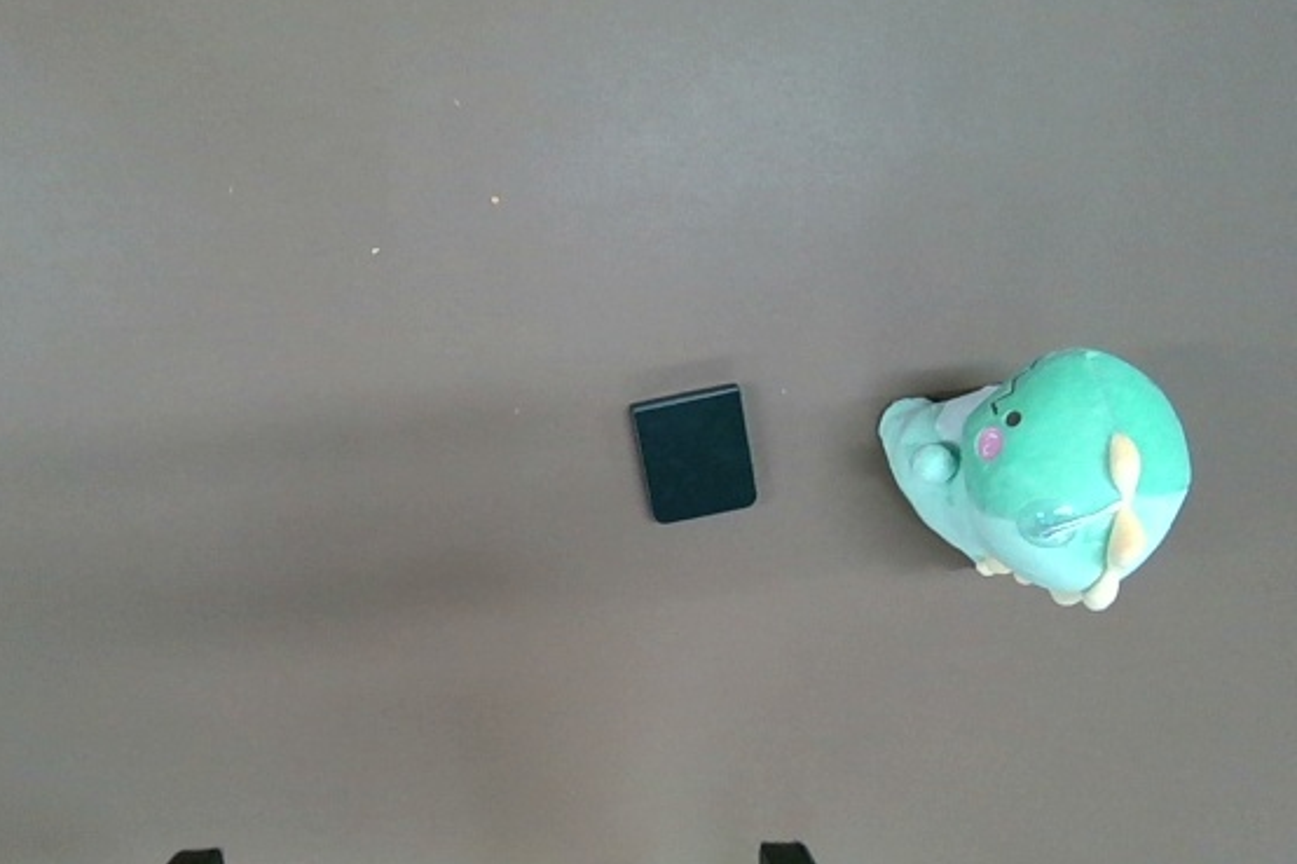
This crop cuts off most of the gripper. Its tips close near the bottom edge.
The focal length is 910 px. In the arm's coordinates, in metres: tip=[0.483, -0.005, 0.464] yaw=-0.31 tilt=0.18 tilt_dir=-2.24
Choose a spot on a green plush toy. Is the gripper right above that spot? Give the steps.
Green plush toy: at (1054, 471)
Spot straight below the gripper: (573, 428)
Error right in the image ≈ 0.239 m
Error up in the image ≈ 0.007 m (as if seen from straight overhead; perspective puts the point's pixel below the landing spot)
Image right, in the arm's axes = (cos(yaw), sin(yaw)) = (cos(-0.31), sin(-0.31)) = (0.952, -0.305)
Image up, in the arm's axes = (-sin(yaw), cos(yaw)) = (0.305, 0.952)
Move = error right × image right + error up × image up = 0.239 × (0.952, -0.305) + 0.007 × (0.305, 0.952) = (0.230, -0.066) m
Target = tip + move = (0.483, -0.005) + (0.230, -0.066) = (0.713, -0.071) m
Length of the move = √(0.230² + (-0.066)²) = 0.239 m
Lined up (within 0.02 m)? 0.239 ≥ 0.02, so no
